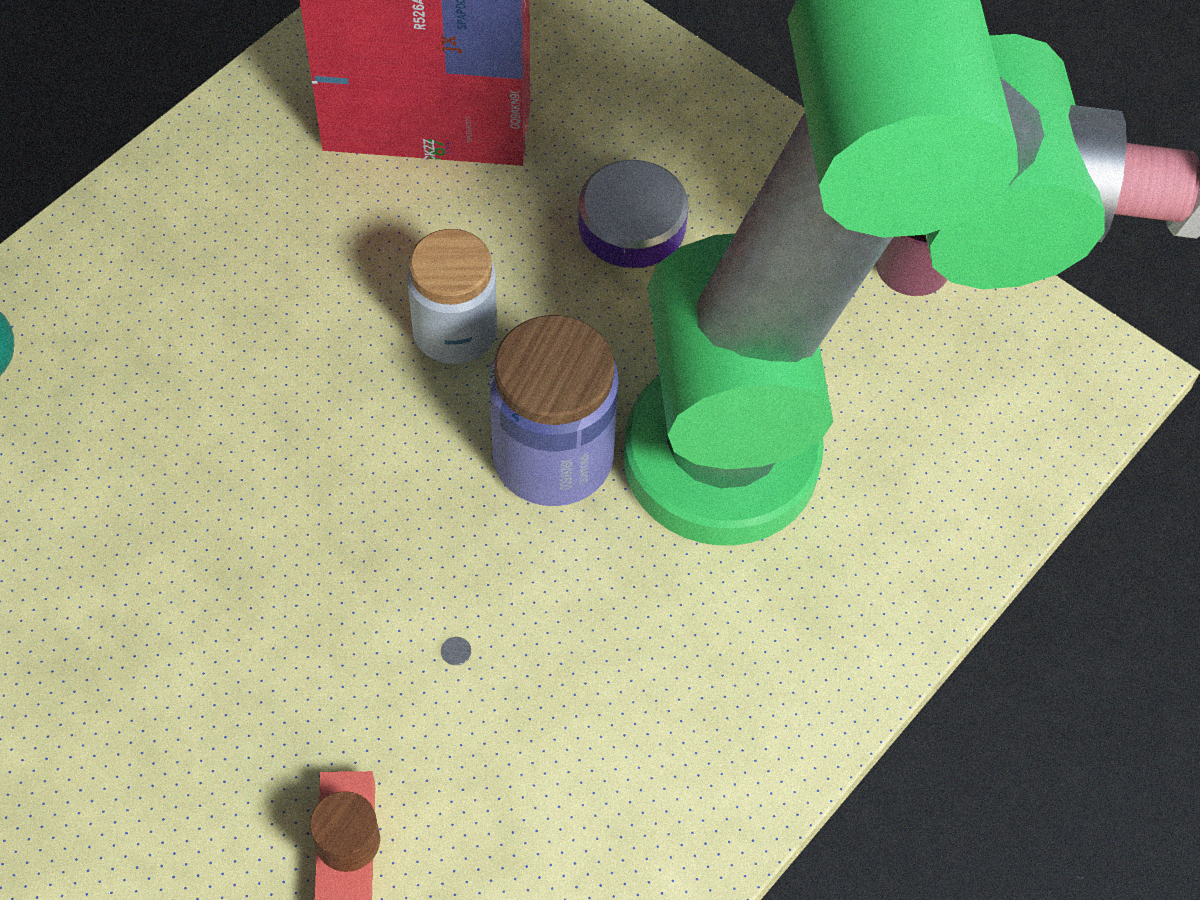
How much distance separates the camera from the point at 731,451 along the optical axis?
1327 mm

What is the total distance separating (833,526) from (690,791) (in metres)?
0.229

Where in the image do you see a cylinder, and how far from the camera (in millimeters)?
(345, 831), 1250 millimeters

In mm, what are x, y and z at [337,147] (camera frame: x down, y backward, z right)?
(-242, -1587, -210)

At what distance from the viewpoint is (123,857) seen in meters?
1.301

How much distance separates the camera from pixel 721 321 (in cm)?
126.0

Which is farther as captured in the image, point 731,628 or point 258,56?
point 258,56

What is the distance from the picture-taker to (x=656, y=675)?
1.375 metres

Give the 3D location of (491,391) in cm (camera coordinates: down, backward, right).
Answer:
(-4.0, -135.7, -7.4)

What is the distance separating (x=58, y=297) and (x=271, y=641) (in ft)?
1.115

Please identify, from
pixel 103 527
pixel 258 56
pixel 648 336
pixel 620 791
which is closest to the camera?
pixel 620 791

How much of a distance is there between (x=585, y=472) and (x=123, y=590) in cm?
33.6

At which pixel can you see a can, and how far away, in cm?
(632, 213), 152.7 cm

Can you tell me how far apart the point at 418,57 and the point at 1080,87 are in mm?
1226

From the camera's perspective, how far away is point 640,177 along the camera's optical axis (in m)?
1.544

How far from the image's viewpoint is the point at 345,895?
126.6 cm

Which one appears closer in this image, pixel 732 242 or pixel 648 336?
pixel 732 242

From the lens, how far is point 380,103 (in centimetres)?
153.5

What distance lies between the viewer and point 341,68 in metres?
1.502
